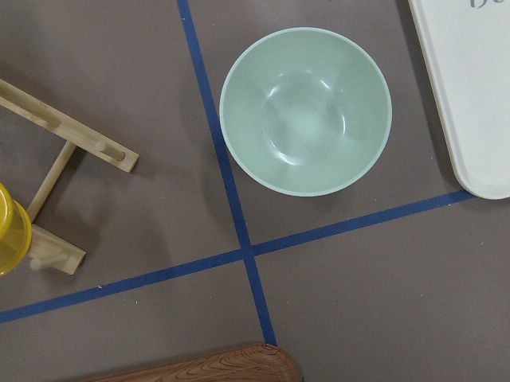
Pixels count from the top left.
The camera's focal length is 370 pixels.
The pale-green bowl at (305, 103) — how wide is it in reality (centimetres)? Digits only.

13.3

